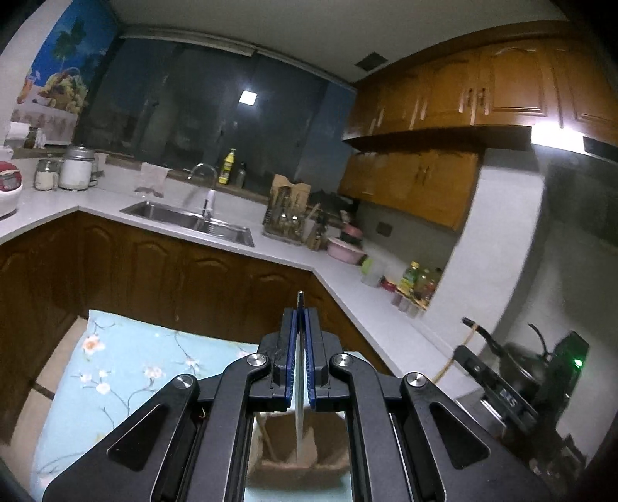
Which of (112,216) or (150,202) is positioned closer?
(112,216)

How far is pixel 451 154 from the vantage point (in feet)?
2.861

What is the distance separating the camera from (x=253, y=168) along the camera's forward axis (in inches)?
68.73

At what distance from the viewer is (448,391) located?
1.709 ft

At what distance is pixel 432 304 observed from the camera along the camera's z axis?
35.25 inches

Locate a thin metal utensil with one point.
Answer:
[298, 406]

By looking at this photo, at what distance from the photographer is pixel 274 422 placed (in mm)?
252

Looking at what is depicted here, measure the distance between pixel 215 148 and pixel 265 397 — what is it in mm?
1880

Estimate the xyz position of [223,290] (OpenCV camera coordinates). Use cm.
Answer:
(-40.6, 20.3, 125.8)

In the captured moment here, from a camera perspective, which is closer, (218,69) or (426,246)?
(426,246)

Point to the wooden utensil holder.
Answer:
(296, 462)

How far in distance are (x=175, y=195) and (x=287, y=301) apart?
3.548 feet

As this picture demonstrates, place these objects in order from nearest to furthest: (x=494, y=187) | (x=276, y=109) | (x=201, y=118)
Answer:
(x=494, y=187) < (x=201, y=118) < (x=276, y=109)

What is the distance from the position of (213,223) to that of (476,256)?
1.476 metres

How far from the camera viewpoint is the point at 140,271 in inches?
42.94

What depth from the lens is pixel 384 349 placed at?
2.273ft

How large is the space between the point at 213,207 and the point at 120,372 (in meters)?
1.393

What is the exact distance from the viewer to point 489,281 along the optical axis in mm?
662

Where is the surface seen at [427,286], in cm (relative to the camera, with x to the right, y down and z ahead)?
(69.9, 17.8, 113.5)

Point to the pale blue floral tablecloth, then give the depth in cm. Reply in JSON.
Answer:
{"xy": [116, 367], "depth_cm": 33.3}
